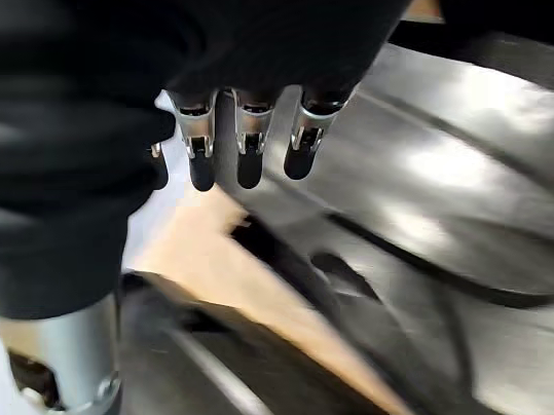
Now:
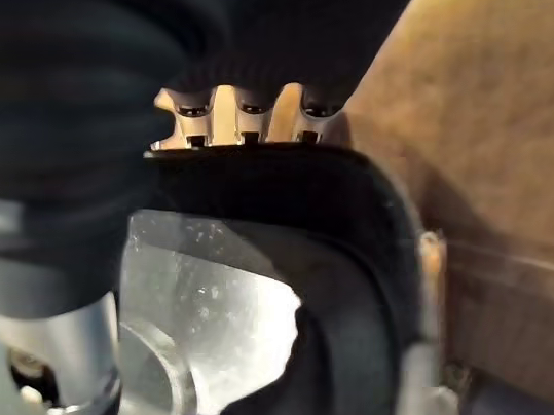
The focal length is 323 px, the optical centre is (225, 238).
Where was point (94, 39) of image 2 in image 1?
on the gripper
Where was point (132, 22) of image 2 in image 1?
on the gripper
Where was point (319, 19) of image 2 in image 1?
on the gripper
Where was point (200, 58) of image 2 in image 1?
on the gripper
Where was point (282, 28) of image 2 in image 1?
on the gripper
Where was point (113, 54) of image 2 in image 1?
on the gripper
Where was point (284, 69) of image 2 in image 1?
on the gripper
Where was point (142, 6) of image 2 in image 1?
on the gripper
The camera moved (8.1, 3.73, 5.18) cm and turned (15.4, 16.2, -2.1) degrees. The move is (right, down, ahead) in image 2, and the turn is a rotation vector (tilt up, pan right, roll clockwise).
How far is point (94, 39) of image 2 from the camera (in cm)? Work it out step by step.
In image 1: it moves with the camera, so can't triangulate
Depth ≈ 4.5 cm
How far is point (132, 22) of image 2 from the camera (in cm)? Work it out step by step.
In image 1: it moves with the camera, so can't triangulate
Depth ≈ 4.8 cm
